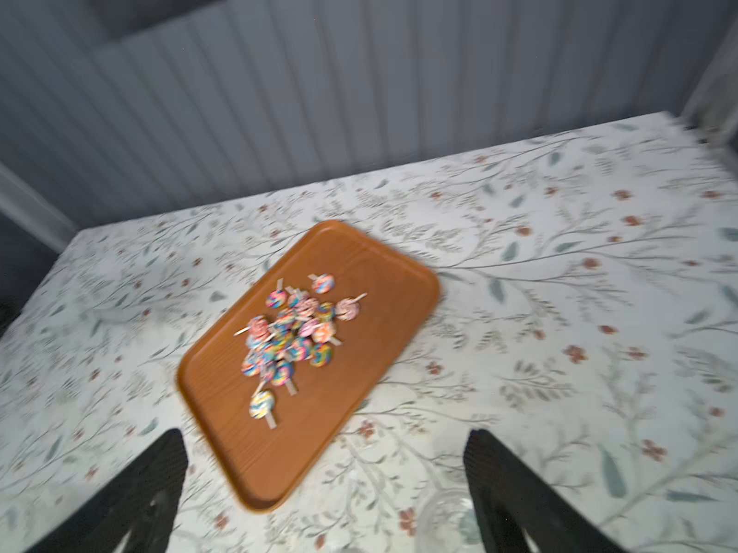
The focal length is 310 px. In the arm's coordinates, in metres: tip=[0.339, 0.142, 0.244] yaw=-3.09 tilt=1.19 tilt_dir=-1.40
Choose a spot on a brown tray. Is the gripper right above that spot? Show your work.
Brown tray: pixel (265, 457)
Going straight down, the gripper lands at: (408, 516)
Error right in the image: about -0.139 m
Error up in the image: about 0.047 m
Image right, in the arm's axes = (cos(yaw), sin(yaw)) = (cos(-3.09), sin(-3.09)) = (-0.999, -0.052)
Image up, in the arm's axes = (-sin(yaw), cos(yaw)) = (0.052, -0.999)
Move = error right * image right + error up * image up = -0.139 * (-0.999, -0.052) + 0.047 * (0.052, -0.999) = (0.141, -0.040) m
New position = tip + move = (0.339, 0.142) + (0.141, -0.040) = (0.480, 0.102) m
Length of the move = sqrt(0.141^2 + (-0.040)^2) = 0.147 m
Lined up (within 0.02 m)? 0.147 >= 0.02, so no
